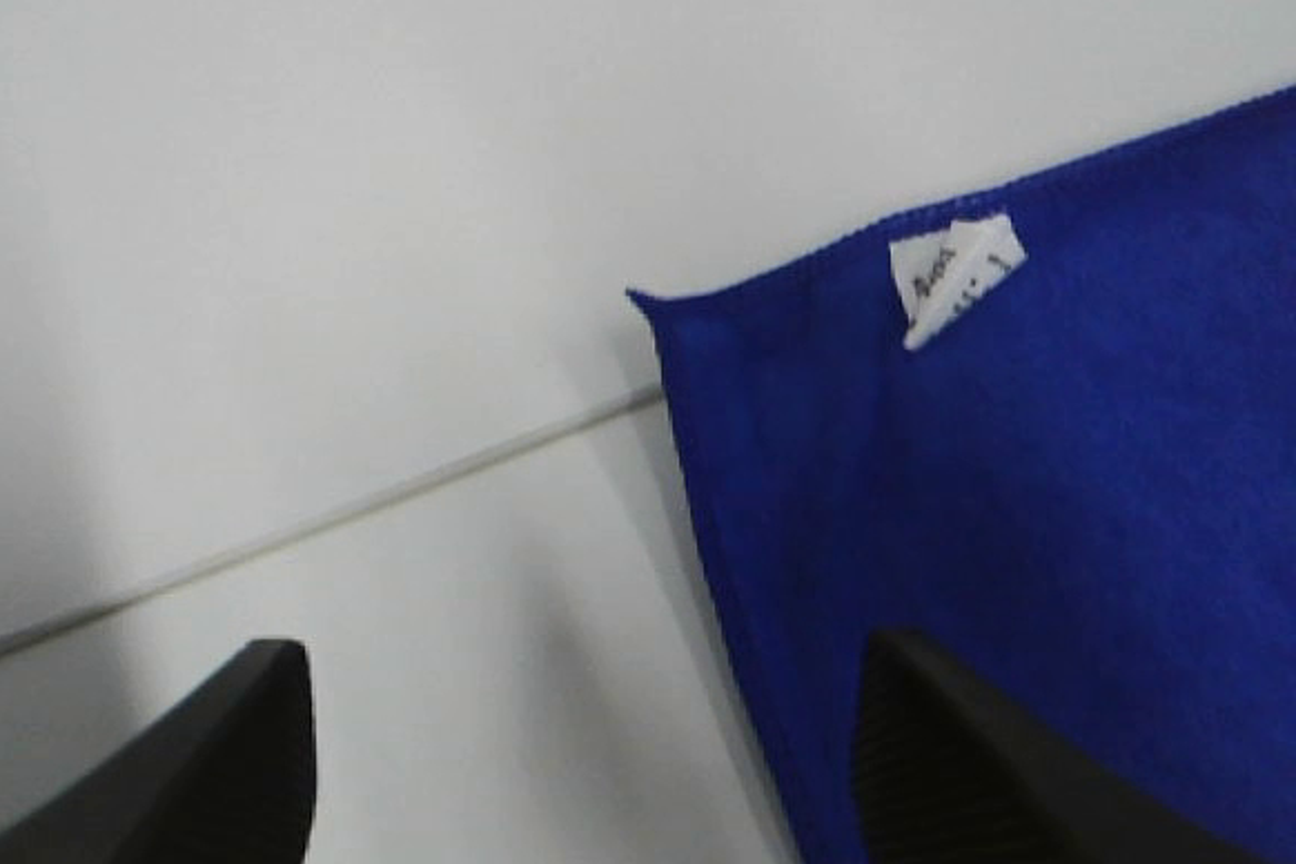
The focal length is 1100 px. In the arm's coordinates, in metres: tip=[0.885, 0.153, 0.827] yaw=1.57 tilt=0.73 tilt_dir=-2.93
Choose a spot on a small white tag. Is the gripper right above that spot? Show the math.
Small white tag: pixel (947, 268)
Spot straight below the gripper: (656, 760)
Gap right in the image: about 0.059 m
Gap up in the image: about 0.092 m
Image right, in the arm's axes = (cos(yaw), sin(yaw)) = (cos(1.57), sin(1.57)) = (0.001, 1.000)
Image up, in the arm's axes = (-sin(yaw), cos(yaw)) = (-1.000, 0.001)
Move = gap right * image right + gap up * image up = 0.059 * (0.001, 1.000) + 0.092 * (-1.000, 0.001) = (-0.092, 0.059) m
New position = tip + move = (0.885, 0.153) + (-0.092, 0.059) = (0.793, 0.212) m
Distance to move = sqrt((-0.092)^2 + 0.059^2) = 0.109 m
Lined up (within 0.02 m)? 0.109 >= 0.02, so no
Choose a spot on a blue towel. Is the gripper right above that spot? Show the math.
Blue towel: pixel (1056, 486)
Spot straight below the gripper: (656, 760)
Gap right in the image: about 0.076 m
Gap up in the image: about 0.050 m
Image right, in the arm's axes = (cos(yaw), sin(yaw)) = (cos(1.57), sin(1.57)) = (0.001, 1.000)
Image up, in the arm's axes = (-sin(yaw), cos(yaw)) = (-1.000, 0.001)
Move = gap right * image right + gap up * image up = 0.076 * (0.001, 1.000) + 0.050 * (-1.000, 0.001) = (-0.050, 0.076) m
New position = tip + move = (0.885, 0.153) + (-0.050, 0.076) = (0.835, 0.229) m
Distance to move = sqrt((-0.050)^2 + 0.076^2) = 0.091 m
Lined up (within 0.02 m)? 0.091 >= 0.02, so no
